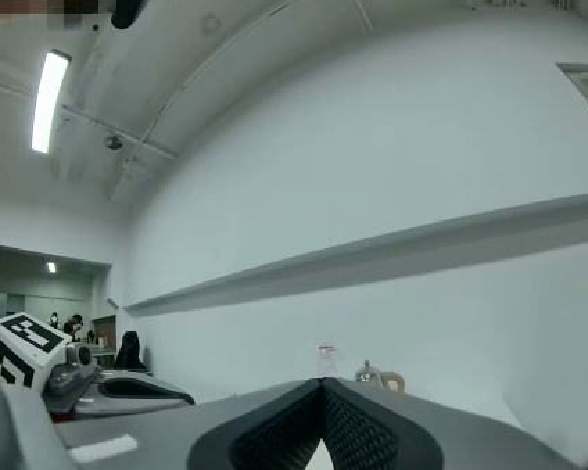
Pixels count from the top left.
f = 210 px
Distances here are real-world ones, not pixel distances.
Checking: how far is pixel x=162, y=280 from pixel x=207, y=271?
around 73.3 centimeters

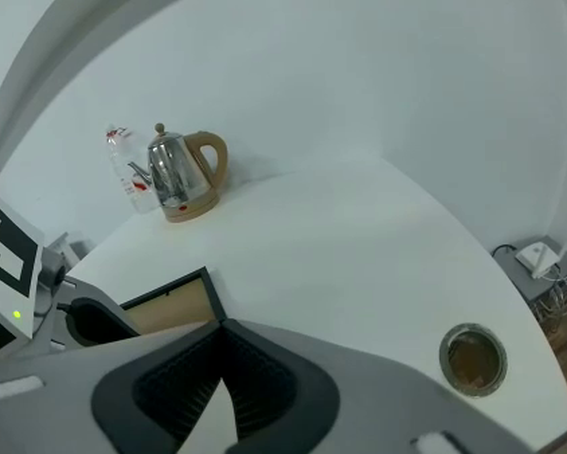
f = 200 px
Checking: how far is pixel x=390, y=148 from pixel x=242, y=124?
around 39.8 centimeters

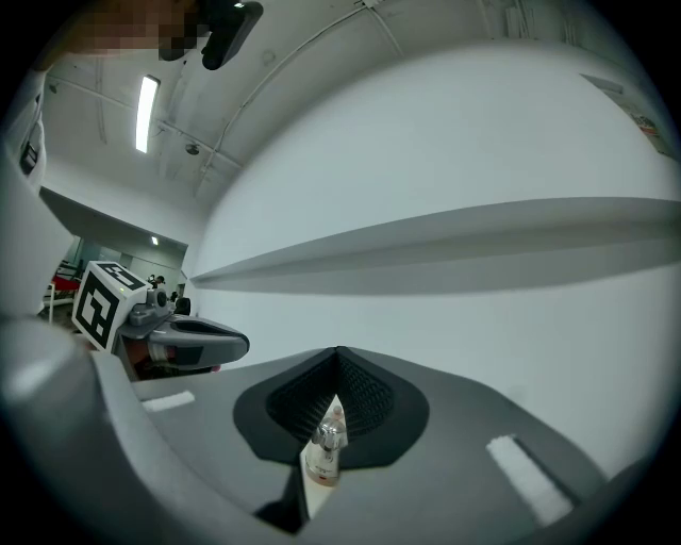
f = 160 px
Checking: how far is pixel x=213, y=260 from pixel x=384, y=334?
around 150.6 centimeters

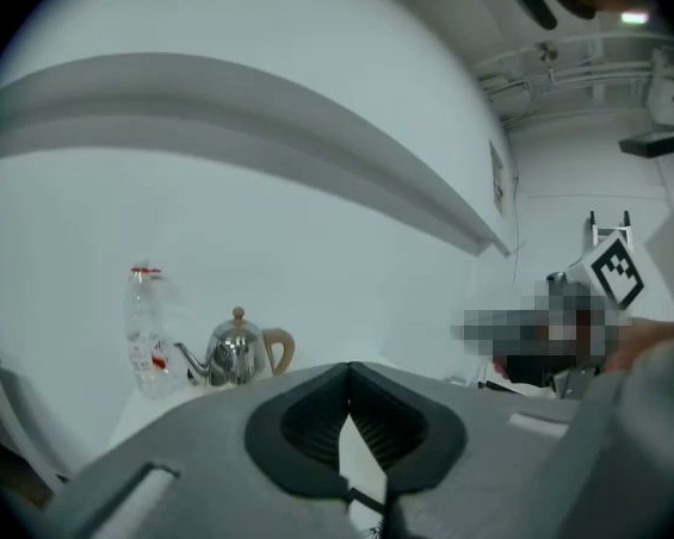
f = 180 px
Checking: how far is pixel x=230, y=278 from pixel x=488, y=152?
around 164.0 centimeters

